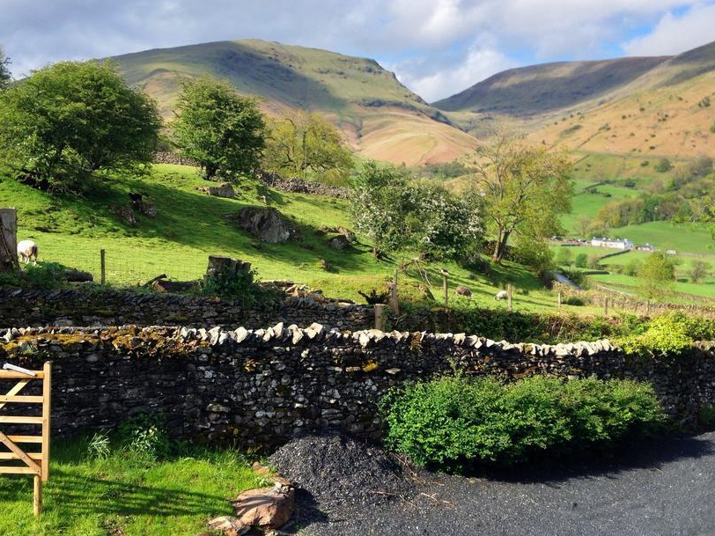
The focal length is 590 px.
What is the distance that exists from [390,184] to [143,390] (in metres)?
26.1

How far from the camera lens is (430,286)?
29.5 m

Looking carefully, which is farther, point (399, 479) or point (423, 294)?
point (423, 294)

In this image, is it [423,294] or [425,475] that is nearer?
[425,475]

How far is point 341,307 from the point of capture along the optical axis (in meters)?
18.0

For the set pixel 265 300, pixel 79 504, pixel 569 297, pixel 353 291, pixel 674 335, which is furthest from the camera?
pixel 569 297

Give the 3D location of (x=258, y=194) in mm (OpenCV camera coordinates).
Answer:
(-7796, -5735, 46432)

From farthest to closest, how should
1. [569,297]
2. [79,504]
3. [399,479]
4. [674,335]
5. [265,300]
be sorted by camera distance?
[569,297] → [265,300] → [674,335] → [399,479] → [79,504]

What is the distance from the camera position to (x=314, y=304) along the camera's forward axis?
1764cm

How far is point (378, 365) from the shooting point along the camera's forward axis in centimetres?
1167

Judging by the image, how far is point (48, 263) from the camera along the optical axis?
1615cm

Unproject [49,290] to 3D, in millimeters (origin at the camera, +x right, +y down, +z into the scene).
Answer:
(-7636, 548, 14522)

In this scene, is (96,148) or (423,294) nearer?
(423,294)

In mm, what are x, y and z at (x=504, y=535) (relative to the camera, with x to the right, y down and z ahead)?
(2357, 4277, 9245)

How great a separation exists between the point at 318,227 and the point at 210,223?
771 centimetres

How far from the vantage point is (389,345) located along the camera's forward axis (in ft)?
38.9

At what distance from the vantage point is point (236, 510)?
348 inches

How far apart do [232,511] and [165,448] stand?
72.4 inches

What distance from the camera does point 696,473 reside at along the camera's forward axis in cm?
1211

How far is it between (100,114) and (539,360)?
97.4 ft

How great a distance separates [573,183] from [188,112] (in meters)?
32.8

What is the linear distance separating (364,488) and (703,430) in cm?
981

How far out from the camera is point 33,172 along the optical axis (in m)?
32.8
